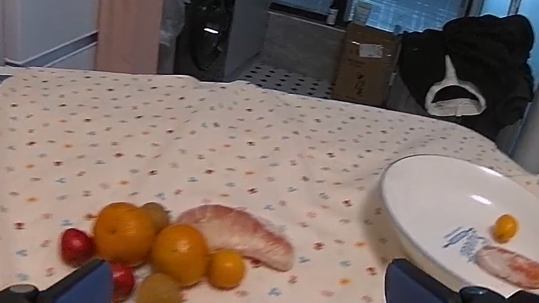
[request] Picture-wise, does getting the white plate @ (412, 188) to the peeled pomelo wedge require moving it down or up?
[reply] down
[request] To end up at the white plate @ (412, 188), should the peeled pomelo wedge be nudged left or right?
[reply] right
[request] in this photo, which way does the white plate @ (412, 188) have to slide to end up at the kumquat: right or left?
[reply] left
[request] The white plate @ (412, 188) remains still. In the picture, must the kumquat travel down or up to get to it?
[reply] up
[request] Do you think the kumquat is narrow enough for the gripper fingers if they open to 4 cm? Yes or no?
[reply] yes
